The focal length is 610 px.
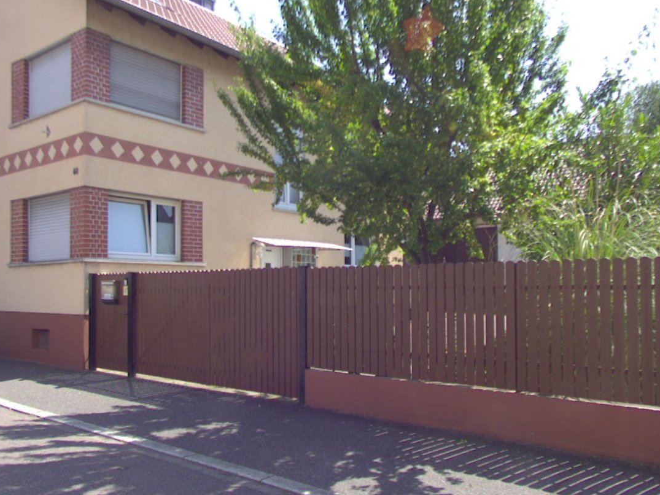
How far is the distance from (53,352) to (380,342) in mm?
7224

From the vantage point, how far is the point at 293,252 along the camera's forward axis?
50.8 ft

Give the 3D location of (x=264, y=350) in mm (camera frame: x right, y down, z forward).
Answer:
(-853, 1305, 7880)

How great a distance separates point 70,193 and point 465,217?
24.5 ft

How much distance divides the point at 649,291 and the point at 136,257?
29.9 ft

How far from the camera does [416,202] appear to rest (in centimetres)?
712

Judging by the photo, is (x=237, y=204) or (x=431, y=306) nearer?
(x=431, y=306)

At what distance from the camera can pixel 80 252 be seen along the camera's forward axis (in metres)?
10.6

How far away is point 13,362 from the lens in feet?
39.0

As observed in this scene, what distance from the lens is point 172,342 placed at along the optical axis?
29.6ft

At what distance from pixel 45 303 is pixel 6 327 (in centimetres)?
170

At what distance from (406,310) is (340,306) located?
0.84 meters

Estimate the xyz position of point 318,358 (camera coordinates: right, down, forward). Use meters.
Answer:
(-0.14, 1.29, 7.27)

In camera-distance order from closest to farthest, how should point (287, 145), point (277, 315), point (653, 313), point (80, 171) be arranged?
point (653, 313) < point (277, 315) < point (287, 145) < point (80, 171)

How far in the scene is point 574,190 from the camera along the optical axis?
261 inches

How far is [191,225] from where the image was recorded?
498 inches

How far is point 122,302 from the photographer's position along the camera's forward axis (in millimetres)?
9858

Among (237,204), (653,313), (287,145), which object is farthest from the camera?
(237,204)

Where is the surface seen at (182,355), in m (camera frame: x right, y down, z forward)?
(-2.20, 1.56, 8.92)

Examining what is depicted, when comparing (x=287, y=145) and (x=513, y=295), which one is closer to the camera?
(x=513, y=295)

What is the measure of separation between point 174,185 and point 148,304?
11.7 ft

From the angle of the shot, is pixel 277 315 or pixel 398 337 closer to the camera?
pixel 398 337

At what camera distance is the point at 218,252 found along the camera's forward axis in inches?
521
